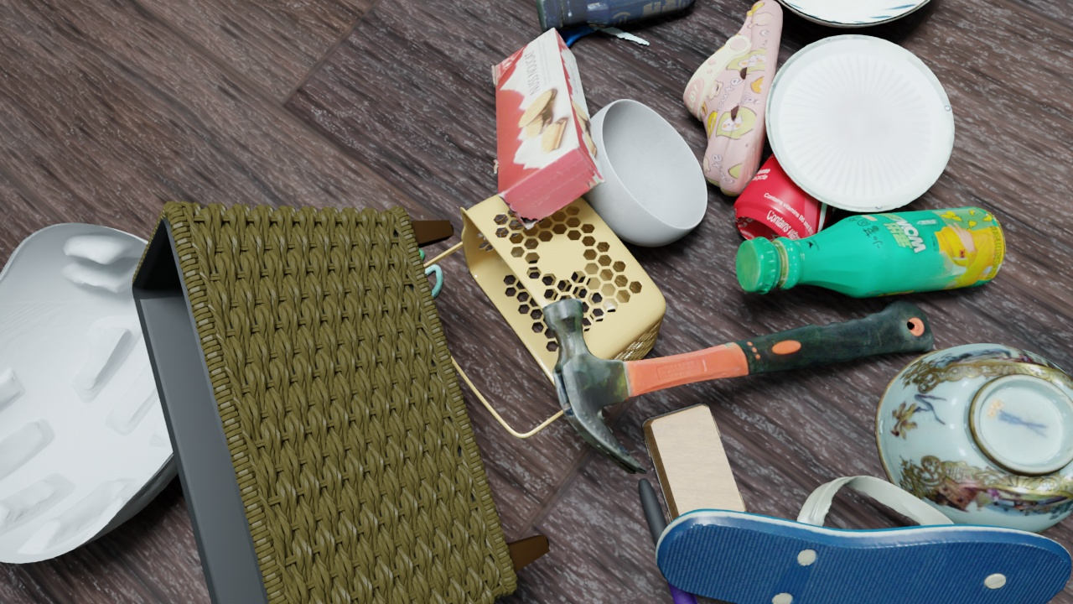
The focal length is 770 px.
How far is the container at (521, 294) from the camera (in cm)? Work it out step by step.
Edge pixels: (476, 204), (639, 359)
Real size ≈ 19.3 cm
Size in pixels = √((639 - 476)² + (359 - 204)²) = 225 px
Depth = focal length × real size / size in pixels = 770 × 19.3 / 225 = 66.0 cm
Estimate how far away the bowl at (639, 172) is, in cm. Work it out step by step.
Edge pixels: (636, 100), (636, 245)
Real size ≈ 13.0 cm
Size in pixels = 245 - 100 = 145 px
Depth = focal length × real size / size in pixels = 770 × 13.0 / 145 = 69.0 cm
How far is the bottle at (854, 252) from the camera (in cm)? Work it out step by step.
Edge pixels: (734, 266), (1005, 245)
Real size ≈ 22.2 cm
Size in pixels = √((1005 - 734)² + (266 - 245)²) = 272 px
Depth = focal length × real size / size in pixels = 770 × 22.2 / 272 = 62.8 cm
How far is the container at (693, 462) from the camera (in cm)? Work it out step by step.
Edge pixels: (676, 410), (707, 508)
Real size ≈ 8.4 cm
Size in pixels = √((707 - 676)² + (508 - 410)²) = 103 px
Depth = focal length × real size / size in pixels = 770 × 8.4 / 103 = 62.8 cm
